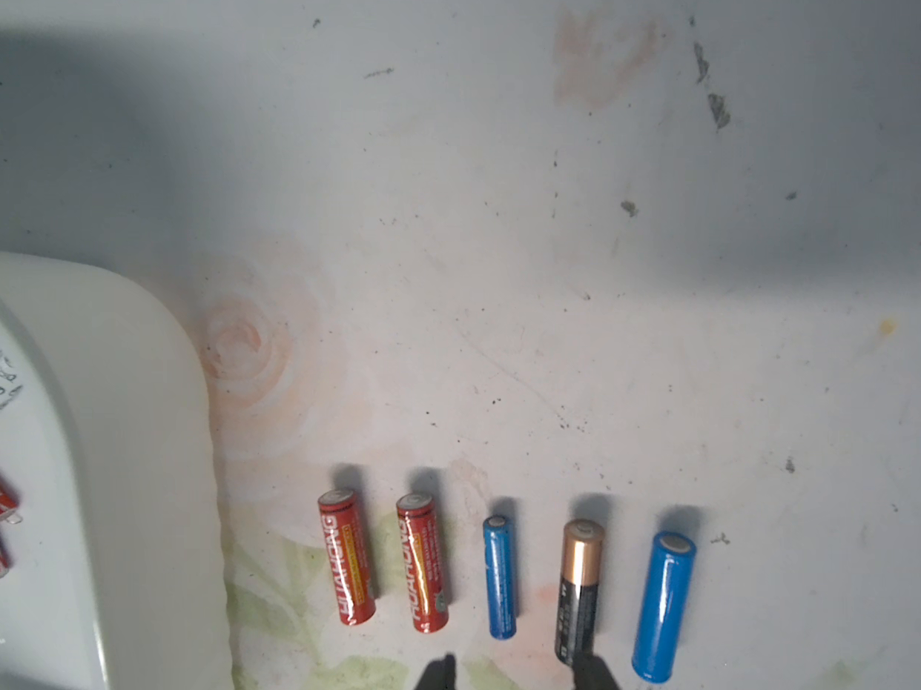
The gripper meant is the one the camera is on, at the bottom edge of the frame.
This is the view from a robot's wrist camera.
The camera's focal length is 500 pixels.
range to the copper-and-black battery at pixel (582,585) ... 169mm
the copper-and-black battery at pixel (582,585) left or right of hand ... right
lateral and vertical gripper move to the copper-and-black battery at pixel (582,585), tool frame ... 28mm right and 44mm down
